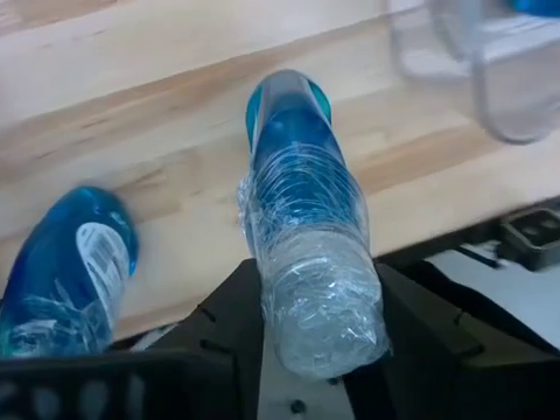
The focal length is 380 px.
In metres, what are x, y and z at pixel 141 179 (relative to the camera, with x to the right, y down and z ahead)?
(-0.100, -0.022, 0.276)

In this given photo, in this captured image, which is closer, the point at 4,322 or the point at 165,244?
the point at 4,322

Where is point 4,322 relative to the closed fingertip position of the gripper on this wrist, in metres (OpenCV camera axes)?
(-0.130, 0.028, 0.053)

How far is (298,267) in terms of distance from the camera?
3.43 inches

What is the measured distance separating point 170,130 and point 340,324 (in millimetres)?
219

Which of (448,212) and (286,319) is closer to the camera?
(286,319)

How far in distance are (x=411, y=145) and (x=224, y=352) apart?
0.280 meters

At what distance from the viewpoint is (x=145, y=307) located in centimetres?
32.5

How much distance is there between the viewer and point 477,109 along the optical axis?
0.300 m

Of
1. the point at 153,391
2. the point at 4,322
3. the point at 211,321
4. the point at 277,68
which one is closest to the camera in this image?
the point at 153,391

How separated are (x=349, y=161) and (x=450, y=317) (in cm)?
23.5

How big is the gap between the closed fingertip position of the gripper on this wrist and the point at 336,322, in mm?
26

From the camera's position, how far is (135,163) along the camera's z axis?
0.272 m

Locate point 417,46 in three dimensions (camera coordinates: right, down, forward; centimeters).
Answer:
(9.9, -11.8, 26.9)

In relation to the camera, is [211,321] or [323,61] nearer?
[211,321]

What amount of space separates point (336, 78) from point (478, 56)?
0.113 metres

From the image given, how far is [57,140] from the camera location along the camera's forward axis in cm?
25.6

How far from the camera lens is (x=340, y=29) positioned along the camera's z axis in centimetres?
25.6

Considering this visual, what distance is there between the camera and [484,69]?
28.6cm

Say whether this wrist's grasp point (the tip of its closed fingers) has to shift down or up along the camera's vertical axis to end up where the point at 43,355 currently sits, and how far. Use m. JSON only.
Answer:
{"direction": "down", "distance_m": 0.040}

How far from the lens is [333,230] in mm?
96

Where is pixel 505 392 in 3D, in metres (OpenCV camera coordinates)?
(0.030, 0.024, 0.049)

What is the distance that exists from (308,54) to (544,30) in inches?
7.23

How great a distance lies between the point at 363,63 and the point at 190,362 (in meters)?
0.266

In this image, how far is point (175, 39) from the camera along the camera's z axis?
0.242m

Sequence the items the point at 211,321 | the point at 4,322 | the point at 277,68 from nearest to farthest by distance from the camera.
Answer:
1. the point at 211,321
2. the point at 4,322
3. the point at 277,68

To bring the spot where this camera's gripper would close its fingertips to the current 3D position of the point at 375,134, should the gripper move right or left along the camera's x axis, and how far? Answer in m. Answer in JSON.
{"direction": "right", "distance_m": 0.062}
